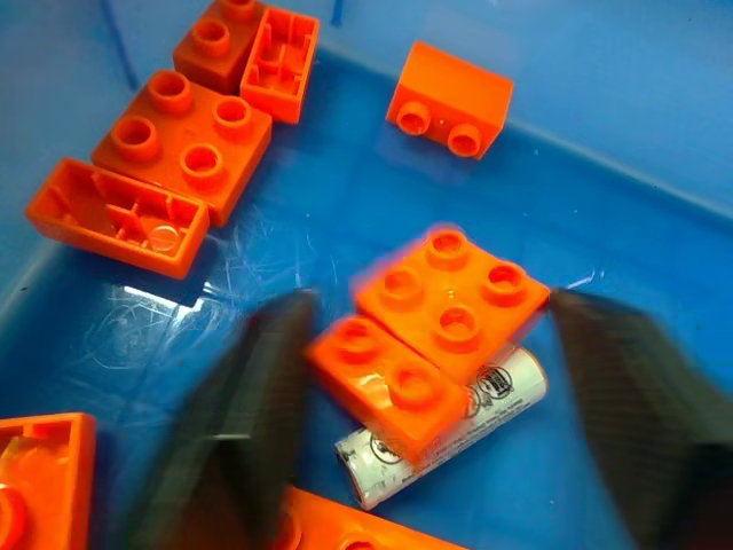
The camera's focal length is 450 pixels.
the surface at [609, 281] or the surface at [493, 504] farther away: the surface at [609, 281]
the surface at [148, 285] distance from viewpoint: 11 centimeters
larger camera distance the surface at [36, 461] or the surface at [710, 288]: the surface at [710, 288]
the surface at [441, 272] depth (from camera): 11 centimeters
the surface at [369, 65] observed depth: 15 centimeters
